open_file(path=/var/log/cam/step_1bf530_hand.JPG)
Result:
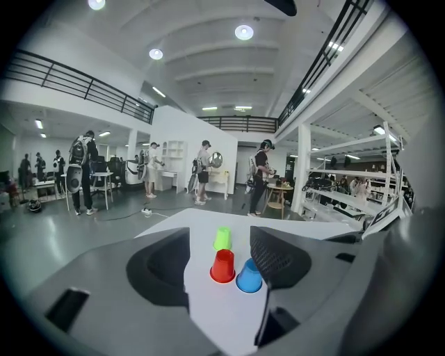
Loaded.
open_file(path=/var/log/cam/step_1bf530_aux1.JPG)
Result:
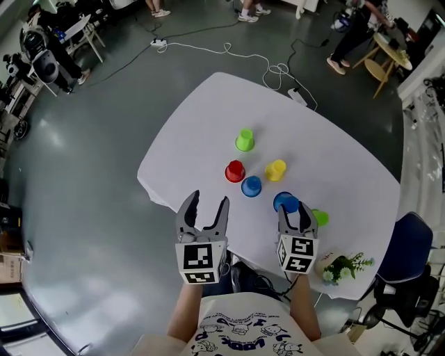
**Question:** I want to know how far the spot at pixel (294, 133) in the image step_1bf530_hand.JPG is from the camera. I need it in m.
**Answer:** 3.06

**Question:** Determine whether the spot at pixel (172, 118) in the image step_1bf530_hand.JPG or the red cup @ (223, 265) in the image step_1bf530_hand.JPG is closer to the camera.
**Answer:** red cup @ (223, 265) in the image step_1bf530_hand.JPG

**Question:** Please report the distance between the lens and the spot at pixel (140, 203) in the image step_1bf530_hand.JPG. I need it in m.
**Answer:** 2.26

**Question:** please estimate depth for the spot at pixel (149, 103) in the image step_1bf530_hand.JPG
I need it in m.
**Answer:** 5.21

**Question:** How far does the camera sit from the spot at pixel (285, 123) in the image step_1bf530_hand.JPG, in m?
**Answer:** 3.19

